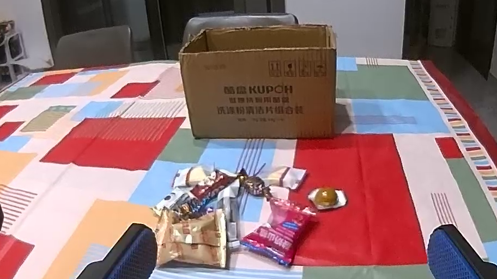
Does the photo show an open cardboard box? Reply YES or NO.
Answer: YES
